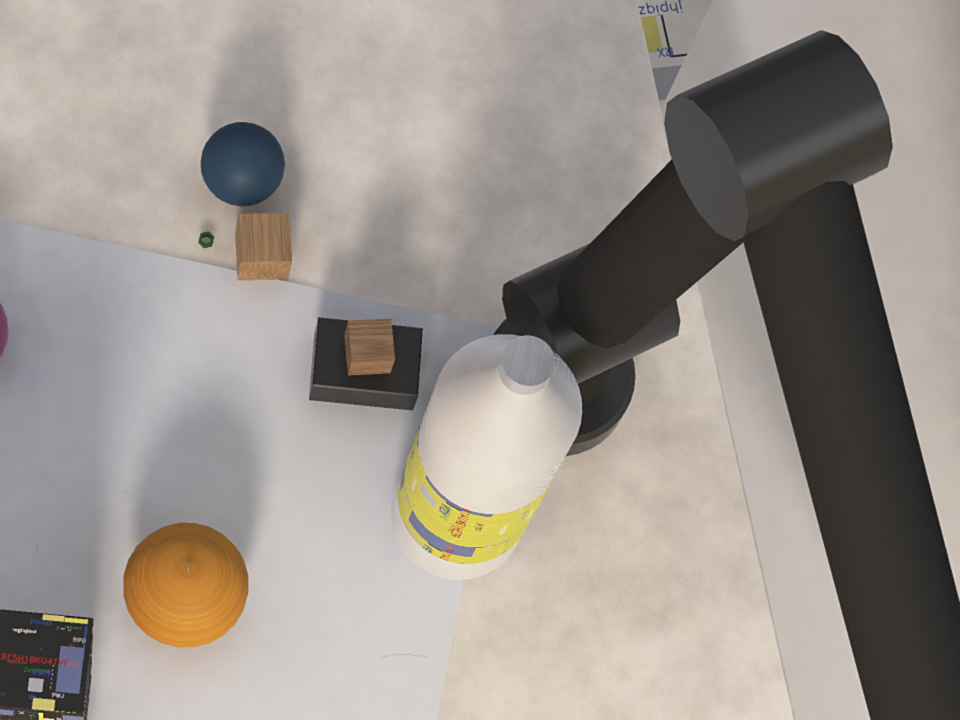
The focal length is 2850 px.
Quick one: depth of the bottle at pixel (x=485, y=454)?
Somewhere near 1.64 m.
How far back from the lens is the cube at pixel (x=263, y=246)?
Depth: 1.89 m.
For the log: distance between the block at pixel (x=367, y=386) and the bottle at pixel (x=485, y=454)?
Roughly 0.25 m in a straight line.
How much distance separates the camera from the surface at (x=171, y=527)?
The surface at (x=171, y=527) sits about 1.80 m away.
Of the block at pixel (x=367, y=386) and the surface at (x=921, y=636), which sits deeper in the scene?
Farther: the block at pixel (x=367, y=386)
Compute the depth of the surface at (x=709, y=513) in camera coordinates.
Estimated at 1.91 m.
